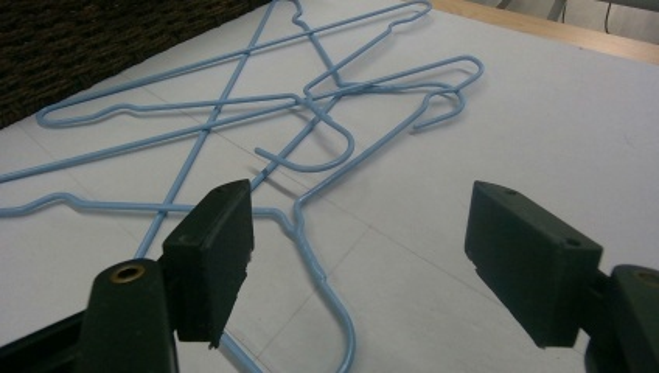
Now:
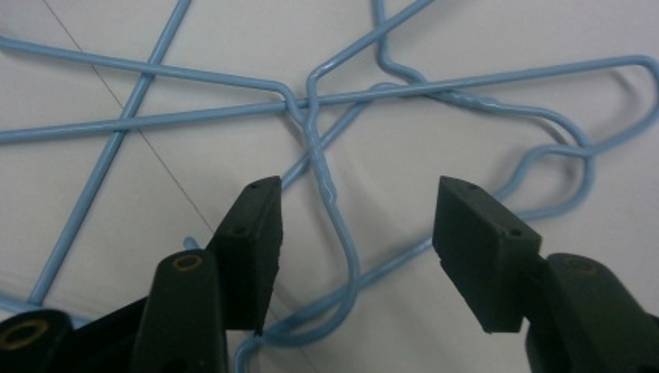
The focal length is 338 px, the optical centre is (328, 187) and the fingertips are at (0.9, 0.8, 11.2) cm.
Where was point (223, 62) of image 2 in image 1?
[258, 93]
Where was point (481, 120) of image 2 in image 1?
[398, 96]
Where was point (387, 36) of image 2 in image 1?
[338, 71]
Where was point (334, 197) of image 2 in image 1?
[332, 134]
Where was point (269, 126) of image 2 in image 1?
[287, 117]
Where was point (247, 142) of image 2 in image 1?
[277, 124]
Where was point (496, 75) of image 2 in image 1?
[398, 76]
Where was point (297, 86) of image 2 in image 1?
[299, 94]
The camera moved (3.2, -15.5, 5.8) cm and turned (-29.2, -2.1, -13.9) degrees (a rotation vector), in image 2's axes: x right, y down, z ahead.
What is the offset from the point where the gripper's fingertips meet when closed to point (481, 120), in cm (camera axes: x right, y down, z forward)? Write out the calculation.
Match in image 1: (398, 96)
Lens distortion: small
Corrected for the turn = (398, 96) rotated by (29.2, 2.1, 13.9) degrees = (489, -110)
Disparity in y = -110 − 120 = -230 px
Pixels from centre = -110 − 187 = -297 px
Depth = (focal length × move down − pixels from centre × move ahead) / disparity = (338 × (-15.5) − (-297) × 5.8) / (-230) = (-5239 − (-1722.6)) / (-230) = -3516.4 / (-230) = 15.3 cm
Right of the camera = (x − centre x) × depth / focal length = (481 − 328) × 15.3 / 338 = 6.9 cm
Down from the camera = (y − centre y) × depth / focal length = (120 − 187) × 15.3 / 338 = -3.0 cm
From the fingertips = (right, down, depth) − fingertips = (6.9, -3.0, 15.3) − (0.9, 0.8, 11.2) = (6.0, -3.8, 4.1) cm
Would closing now pinch that exact spot? no
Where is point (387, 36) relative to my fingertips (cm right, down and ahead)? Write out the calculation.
Match in image 1: (338, 71)
Lens distortion: small
Corrected for the turn = (338, 71) rotated by (29.2, 2.1, 13.9) degrees = (423, -177)
Disparity in y = -177 − 36 = -213 px
Pixels from centre = -177 − 187 = -364 px
Depth = (focal length × move down − pixels from centre × move ahead) / disparity = (338 × (-15.5) − (-364) × 5.8) / (-213) = (-5239 − (-2111.2)) / (-213) = -3127.8 / (-213) = 14.7 cm
Right of the camera = (x − centre x) × depth / focal length = (387 − 328) × 14.7 / 338 = 2.6 cm
Down from the camera = (y − centre y) × depth / focal length = (36 − 187) × 14.7 / 338 = -6.6 cm
From the fingertips = (right, down, depth) − fingertips = (2.6, -6.6, 14.7) − (0.9, 0.8, 11.2) = (1.7, -7.4, 3.5) cm
Would closing now pinch that exact spot? no
